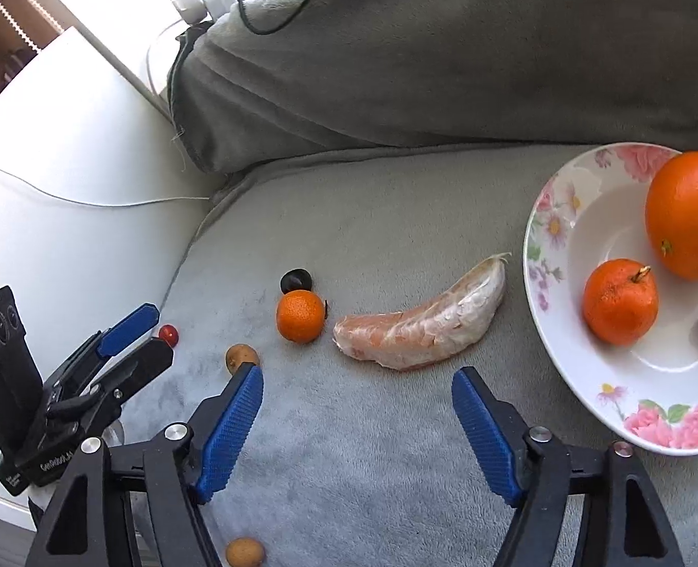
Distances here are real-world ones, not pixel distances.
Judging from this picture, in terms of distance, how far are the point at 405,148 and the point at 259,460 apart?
285 mm

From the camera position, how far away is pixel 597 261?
0.134 metres

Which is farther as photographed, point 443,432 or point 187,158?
point 187,158

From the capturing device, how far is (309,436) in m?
0.180

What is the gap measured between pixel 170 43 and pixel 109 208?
0.251 metres

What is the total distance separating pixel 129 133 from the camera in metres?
0.316

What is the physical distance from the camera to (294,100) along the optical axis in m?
0.255

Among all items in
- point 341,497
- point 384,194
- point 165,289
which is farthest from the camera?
point 165,289

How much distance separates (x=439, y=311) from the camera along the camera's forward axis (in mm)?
155

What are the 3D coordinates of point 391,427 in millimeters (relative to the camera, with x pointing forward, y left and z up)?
(160, -23, -79)

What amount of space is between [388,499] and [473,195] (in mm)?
203

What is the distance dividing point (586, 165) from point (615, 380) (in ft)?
0.408

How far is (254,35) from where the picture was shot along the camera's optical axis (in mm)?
182

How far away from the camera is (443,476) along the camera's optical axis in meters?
0.131

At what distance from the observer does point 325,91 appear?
0.767 ft

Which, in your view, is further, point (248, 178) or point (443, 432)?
point (248, 178)

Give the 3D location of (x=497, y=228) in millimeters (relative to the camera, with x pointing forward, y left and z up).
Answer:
(187, -96, 36)

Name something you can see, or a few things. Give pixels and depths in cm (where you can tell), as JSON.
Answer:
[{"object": "peeled pomelo segment", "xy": [422, 326], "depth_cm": 15.4}, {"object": "small mandarin", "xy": [300, 316], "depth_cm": 20.4}, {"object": "brown longan", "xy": [242, 356]}, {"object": "cherry tomato", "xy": [168, 334]}, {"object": "floral plate", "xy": [578, 373], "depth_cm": 10.1}, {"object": "white armrest", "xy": [44, 194]}]
